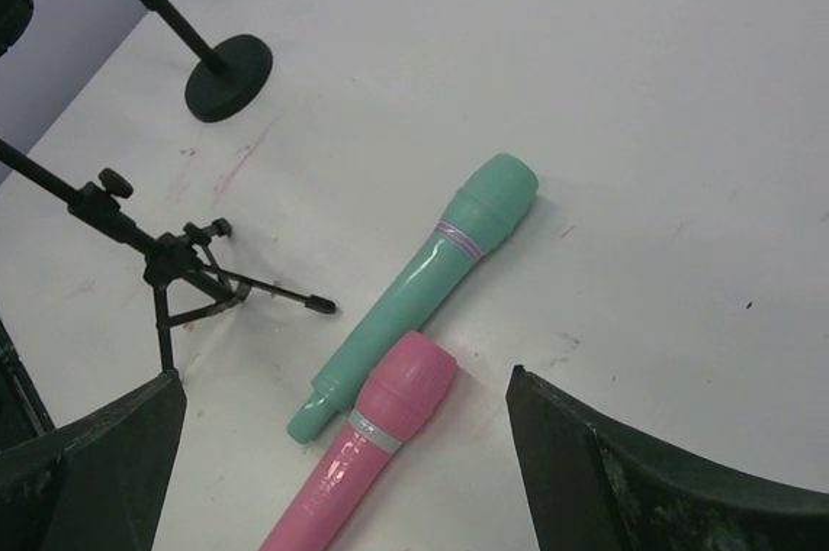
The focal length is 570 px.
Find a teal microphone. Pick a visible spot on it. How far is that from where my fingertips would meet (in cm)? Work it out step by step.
Where the fingertips would meet: at (345, 387), depth ≈ 14.9 cm
Teal microphone: at (485, 210), depth ≈ 36.1 cm
Forward = object depth - fingertip depth = 36.1 - 14.9 = 21.2 cm
Right of the fingertips ≈ 8.0 cm
Down from the fingertips ≈ -8.4 cm
Distance = √(forward² + right² + down²) = √(21.2² + 8.0² + (-8.4)²) = 24.2 cm
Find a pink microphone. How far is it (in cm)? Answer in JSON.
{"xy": [401, 395], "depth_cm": 33.6}
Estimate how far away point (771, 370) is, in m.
0.291
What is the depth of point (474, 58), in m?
0.474
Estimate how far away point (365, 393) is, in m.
0.349
